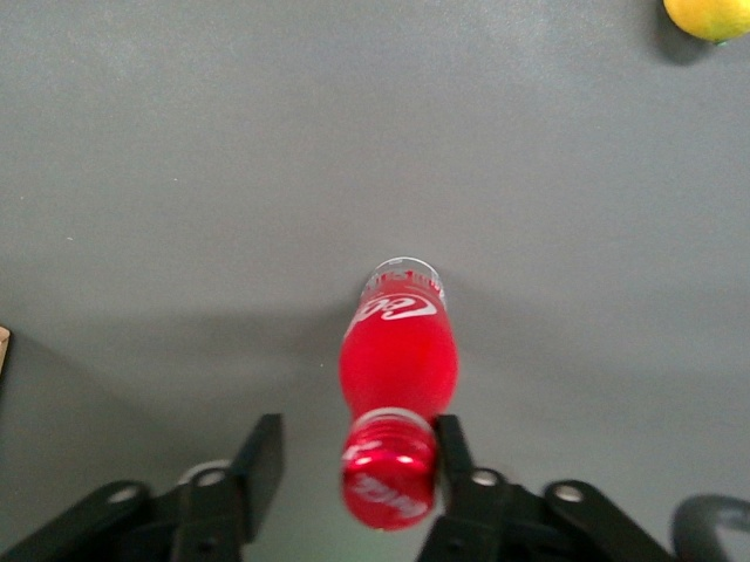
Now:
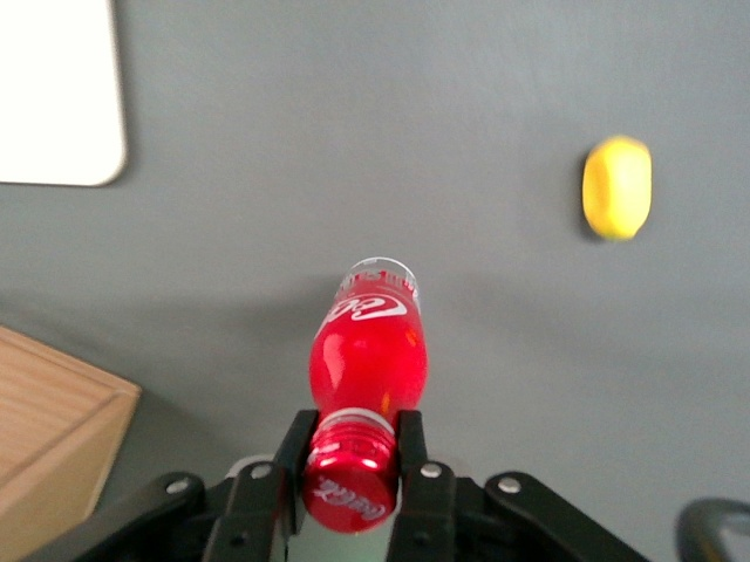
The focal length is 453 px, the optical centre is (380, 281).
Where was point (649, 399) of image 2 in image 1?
out of view
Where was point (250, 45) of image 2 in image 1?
out of view
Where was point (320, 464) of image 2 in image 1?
moved
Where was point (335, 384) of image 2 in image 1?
moved
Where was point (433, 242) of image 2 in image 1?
[420, 74]
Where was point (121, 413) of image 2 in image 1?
out of view
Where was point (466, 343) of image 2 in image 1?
[482, 239]
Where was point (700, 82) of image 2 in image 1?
out of view
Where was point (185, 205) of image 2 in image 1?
[34, 32]
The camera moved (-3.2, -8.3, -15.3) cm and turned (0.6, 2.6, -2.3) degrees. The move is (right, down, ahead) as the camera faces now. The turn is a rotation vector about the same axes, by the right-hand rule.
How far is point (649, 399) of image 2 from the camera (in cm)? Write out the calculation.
Same point in image 1: out of view, so can't triangulate
Depth: about 46.2 cm
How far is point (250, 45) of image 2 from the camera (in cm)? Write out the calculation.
Same point in image 1: out of view, so can't triangulate
Depth: about 37.8 cm
